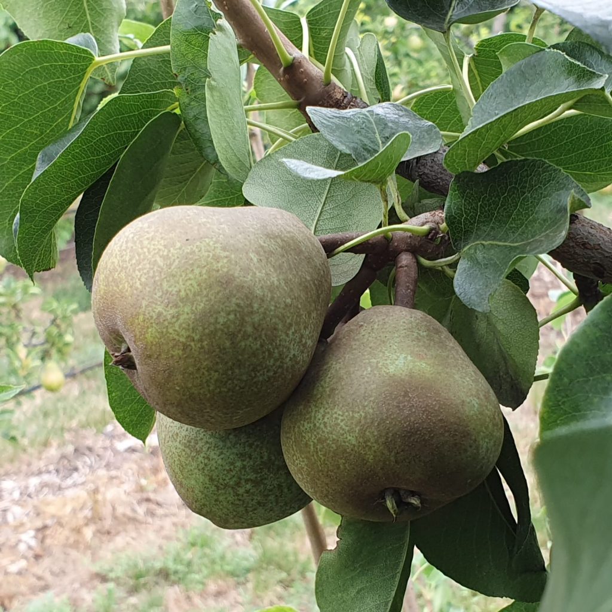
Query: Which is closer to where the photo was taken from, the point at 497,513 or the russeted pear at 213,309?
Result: the russeted pear at 213,309
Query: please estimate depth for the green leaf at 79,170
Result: 15.3 inches
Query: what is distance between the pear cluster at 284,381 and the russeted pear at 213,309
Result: 1.4 inches
